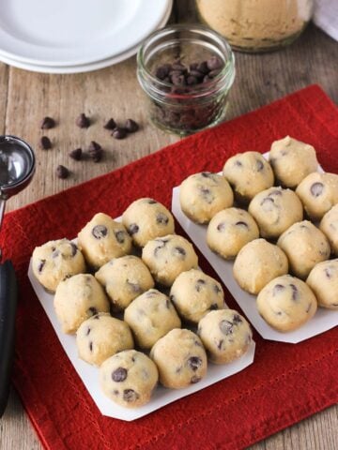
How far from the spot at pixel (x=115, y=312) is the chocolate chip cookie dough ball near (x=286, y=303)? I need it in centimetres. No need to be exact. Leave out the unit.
11
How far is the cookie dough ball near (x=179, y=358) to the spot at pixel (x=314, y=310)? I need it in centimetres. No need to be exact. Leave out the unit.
10
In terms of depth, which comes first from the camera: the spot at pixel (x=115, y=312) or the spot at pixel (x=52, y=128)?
spot at pixel (x=115, y=312)
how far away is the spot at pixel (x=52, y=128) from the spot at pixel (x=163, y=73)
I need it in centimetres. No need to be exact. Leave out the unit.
10
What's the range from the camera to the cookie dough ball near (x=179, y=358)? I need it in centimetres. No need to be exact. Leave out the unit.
70
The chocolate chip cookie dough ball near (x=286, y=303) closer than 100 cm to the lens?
yes
